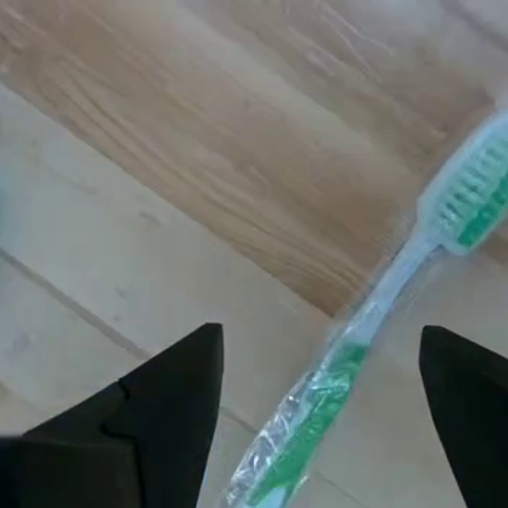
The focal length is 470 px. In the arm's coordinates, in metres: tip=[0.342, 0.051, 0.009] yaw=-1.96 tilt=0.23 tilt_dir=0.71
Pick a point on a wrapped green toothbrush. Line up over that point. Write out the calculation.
Wrapped green toothbrush: pixel (341, 365)
Where the gripper would land: (331, 311)
Gap right in the image: about 0.004 m
Gap up in the image: about -0.016 m
Image right, in the arm's axes = (cos(yaw), sin(yaw)) = (cos(-1.96), sin(-1.96)) = (-0.379, -0.925)
Image up, in the arm's axes = (-sin(yaw), cos(yaw)) = (0.925, -0.379)
Move = gap right * image right + gap up * image up = 0.004 * (-0.379, -0.925) + (-0.016) * (0.925, -0.379) = (-0.016, 0.002) m
Target = tip + move = (0.342, 0.051) + (-0.016, 0.002) = (0.326, 0.053) m
Distance to move = sqrt((-0.016)^2 + 0.002^2) = 0.016 m
Lined up to begin with (within 0.02 m)? 0.016 < 0.02, so yes
